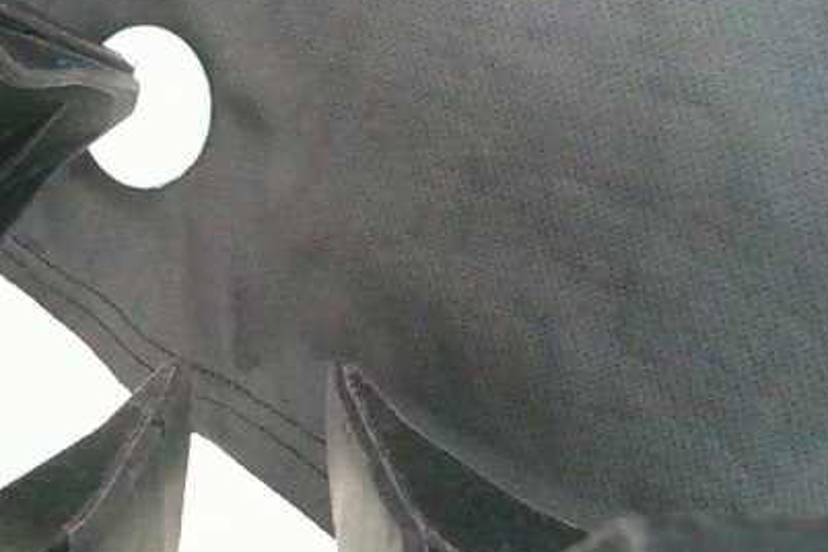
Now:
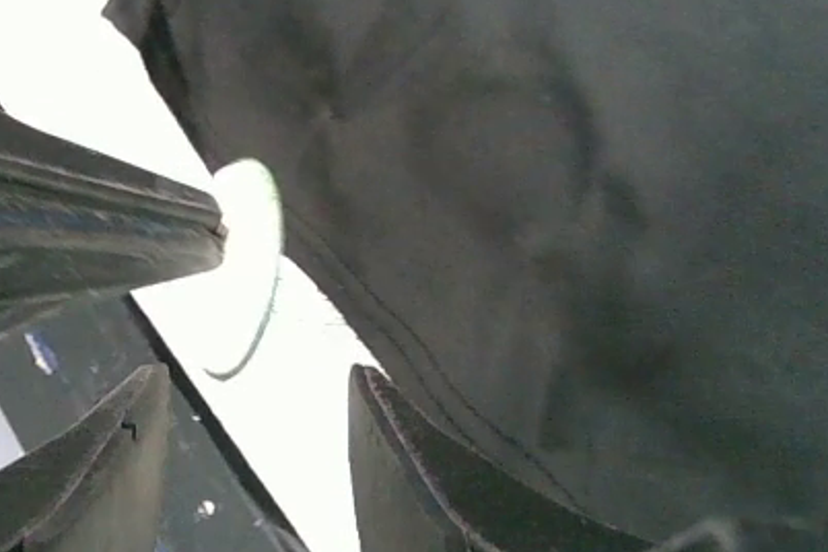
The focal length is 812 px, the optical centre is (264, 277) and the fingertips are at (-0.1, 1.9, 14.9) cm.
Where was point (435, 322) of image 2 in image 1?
[116, 278]
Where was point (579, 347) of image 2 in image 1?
[246, 265]
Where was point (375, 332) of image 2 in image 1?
[66, 305]
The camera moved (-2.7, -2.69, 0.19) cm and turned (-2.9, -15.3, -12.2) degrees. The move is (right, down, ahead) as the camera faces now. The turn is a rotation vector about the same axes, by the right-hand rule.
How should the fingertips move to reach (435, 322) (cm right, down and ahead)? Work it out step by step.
In image 1: (116, 278)
Lens distortion: small
With the camera's turn undone = (116, 278) rotated by (2.9, 15.3, 12.2) degrees = (340, 229)
Disparity in x = 340 - 435 = -95 px
Pixels from centre = 340 - 264 = 76 px
Depth = (focal length * move right - pixels from centre * move ahead) / disparity = (812 * (-2.7) - 76 * 0.19) / (-95) = (-2192.4 - 14.44) / (-95) = -2206.84 / (-95) = 23.2 cm
Right of the camera = (x - centre x) * depth / focal length = (435 - 264) * 23.2 / 812 = 4.9 cm
Down from the camera = (y - centre y) * depth / focal length = (322 - 277) * 23.2 / 812 = 1.3 cm
From the fingertips = (right, down, depth) - fingertips = (4.9, 1.3, 23.2) - (-0.1, 1.9, 14.9) = (5.0, -0.6, 8.3) cm
Between the fingers? no
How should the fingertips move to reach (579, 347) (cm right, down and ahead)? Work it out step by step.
In image 1: (246, 265)
Lens distortion: small
With the camera's turn undone = (246, 265) rotated by (2.9, 15.3, 12.2) degrees = (473, 243)
Disparity in x = 473 - 579 = -106 px
Pixels from centre = 473 - 264 = 209 px
Depth = (focal length * move right - pixels from centre * move ahead) / disparity = (812 * (-2.7) - 209 * 0.19) / (-106) = (-2192.4 - 39.71) / (-106) = -2232.11 / (-106) = 21.1 cm
Right of the camera = (x - centre x) * depth / focal length = (579 - 264) * 21.1 / 812 = 8.2 cm
Down from the camera = (y - centre y) * depth / focal length = (347 - 277) * 21.1 / 812 = 1.8 cm
From the fingertips = (right, down, depth) - fingertips = (8.2, 1.8, 21.1) - (-0.1, 1.9, 14.9) = (8.3, -0.1, 6.2) cm
Between the fingers? no
